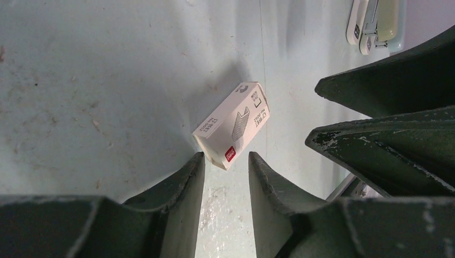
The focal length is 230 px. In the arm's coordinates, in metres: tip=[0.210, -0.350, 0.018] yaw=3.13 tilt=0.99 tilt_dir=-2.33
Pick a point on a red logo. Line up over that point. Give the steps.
Red logo: pixel (229, 154)
Where the gripper would land: (225, 156)
Gap right in the picture ~ 0.002 m
Gap up in the picture ~ 0.002 m
Picture right, in the arm's axes = (cos(yaw), sin(yaw)) = (cos(3.13), sin(3.13)) = (-1.000, 0.012)
Picture up, in the arm's axes = (-sin(yaw), cos(yaw)) = (-0.012, -1.000)
Move = gap right * picture right + gap up * picture up = 0.002 * (-1.000, 0.012) + 0.002 * (-0.012, -1.000) = (-0.002, -0.002) m
Goal = tip + move = (0.210, -0.350) + (-0.002, -0.002) = (0.208, -0.352) m
Length of the move = sqrt((-0.002)**2 + (-0.002)**2) = 0.003 m
Lined up before the move (within 0.02 m)? 0.003 < 0.02, so yes
